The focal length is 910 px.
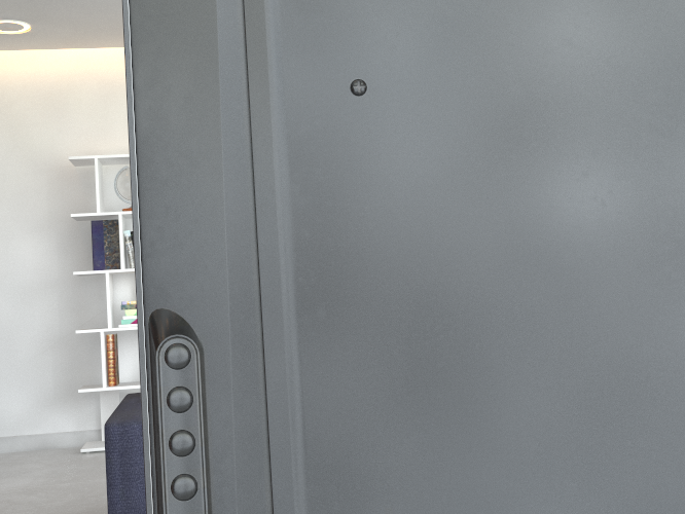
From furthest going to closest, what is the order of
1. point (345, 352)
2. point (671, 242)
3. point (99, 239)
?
point (99, 239), point (671, 242), point (345, 352)

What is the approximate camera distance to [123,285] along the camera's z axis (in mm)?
5870

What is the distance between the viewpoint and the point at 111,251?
5.64 m

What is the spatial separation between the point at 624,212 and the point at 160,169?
0.24 meters

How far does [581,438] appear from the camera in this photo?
0.46 meters

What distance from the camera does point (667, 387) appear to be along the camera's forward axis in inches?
18.4

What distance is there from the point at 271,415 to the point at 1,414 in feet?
18.9

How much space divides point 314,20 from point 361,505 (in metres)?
0.24

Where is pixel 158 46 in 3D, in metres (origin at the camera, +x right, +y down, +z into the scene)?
(-0.09, -0.11, 0.46)

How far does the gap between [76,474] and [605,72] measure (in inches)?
188

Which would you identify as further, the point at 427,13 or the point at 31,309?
the point at 31,309

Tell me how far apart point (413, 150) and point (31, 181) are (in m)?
5.75

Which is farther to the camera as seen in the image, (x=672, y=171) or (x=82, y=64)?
(x=82, y=64)

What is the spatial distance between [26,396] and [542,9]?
577cm

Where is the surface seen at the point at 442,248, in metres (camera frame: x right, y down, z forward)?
(0.05, 0.00, 0.45)

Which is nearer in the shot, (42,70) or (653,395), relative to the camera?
(653,395)

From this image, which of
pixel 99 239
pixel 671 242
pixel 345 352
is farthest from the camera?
pixel 99 239

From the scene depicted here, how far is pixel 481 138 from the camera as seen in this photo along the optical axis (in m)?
0.46

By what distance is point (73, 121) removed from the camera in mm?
5868

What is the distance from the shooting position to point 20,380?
5.74 m

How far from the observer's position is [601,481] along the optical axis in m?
0.46

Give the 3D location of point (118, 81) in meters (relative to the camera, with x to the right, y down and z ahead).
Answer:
(-1.48, -1.16, 5.93)

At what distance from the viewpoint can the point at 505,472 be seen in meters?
0.45
